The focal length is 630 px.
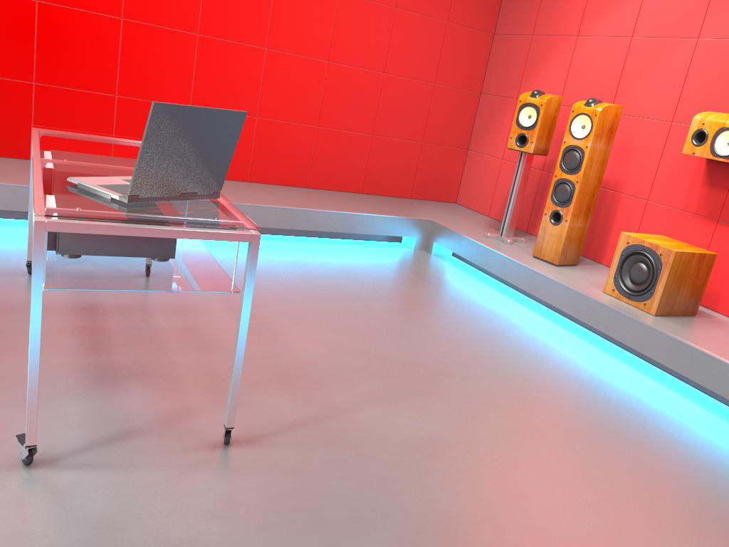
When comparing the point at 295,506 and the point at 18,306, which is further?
the point at 18,306

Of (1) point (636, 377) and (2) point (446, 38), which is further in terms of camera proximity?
(2) point (446, 38)

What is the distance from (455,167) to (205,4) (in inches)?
99.7

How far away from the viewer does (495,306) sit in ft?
12.5

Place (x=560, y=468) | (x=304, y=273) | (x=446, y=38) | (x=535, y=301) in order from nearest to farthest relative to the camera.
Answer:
1. (x=560, y=468)
2. (x=304, y=273)
3. (x=535, y=301)
4. (x=446, y=38)

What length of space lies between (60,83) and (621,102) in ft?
12.2

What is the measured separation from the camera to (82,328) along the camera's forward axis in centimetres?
250

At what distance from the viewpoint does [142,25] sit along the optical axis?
4.24 m

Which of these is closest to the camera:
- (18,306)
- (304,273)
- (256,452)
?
(256,452)

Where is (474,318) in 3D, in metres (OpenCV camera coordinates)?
(0.61, 0.25, 3.53)

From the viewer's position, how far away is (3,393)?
1.97m

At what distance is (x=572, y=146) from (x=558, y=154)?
873 mm

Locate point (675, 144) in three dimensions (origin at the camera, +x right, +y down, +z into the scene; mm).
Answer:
(1926, -801, 3913)

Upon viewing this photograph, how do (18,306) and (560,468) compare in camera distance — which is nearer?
(560,468)

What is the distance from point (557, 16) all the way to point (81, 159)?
392 centimetres

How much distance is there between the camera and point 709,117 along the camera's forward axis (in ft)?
11.5

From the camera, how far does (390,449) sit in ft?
6.78

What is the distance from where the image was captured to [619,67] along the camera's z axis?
430 centimetres

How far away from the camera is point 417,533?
1693mm

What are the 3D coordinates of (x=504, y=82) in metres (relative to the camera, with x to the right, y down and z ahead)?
(1.18, -1.61, 5.33)

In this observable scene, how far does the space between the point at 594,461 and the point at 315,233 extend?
9.37 ft

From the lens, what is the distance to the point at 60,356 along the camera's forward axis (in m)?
2.26

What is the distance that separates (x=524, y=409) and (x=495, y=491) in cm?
65
